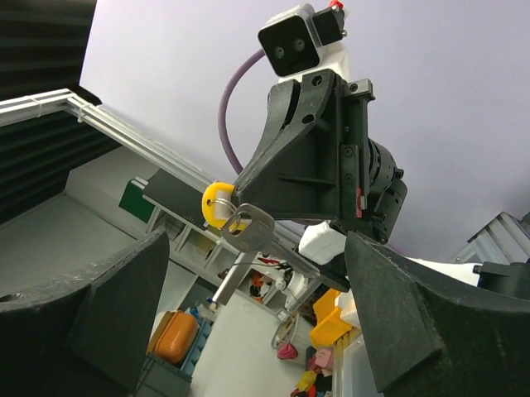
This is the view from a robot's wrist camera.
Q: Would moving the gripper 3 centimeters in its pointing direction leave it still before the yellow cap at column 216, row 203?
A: No
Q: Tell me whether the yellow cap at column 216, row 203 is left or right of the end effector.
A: left
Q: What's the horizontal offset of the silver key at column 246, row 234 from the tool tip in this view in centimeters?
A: 0.5 left
